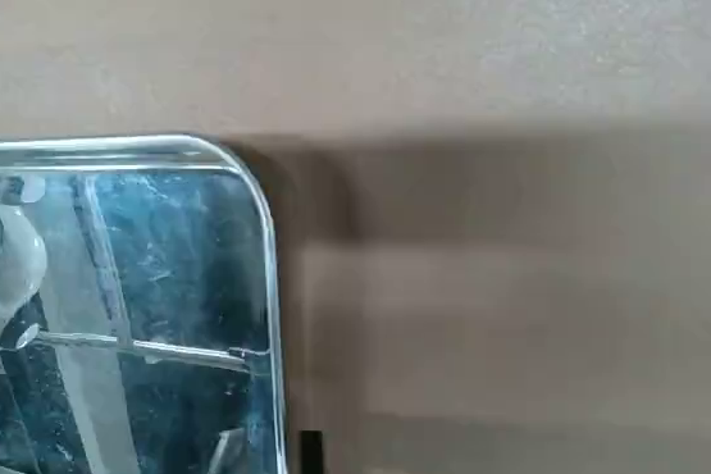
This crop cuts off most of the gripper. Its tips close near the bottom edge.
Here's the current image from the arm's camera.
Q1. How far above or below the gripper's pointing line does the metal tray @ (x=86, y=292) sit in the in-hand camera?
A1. 44 mm up

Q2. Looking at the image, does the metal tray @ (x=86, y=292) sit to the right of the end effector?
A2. no

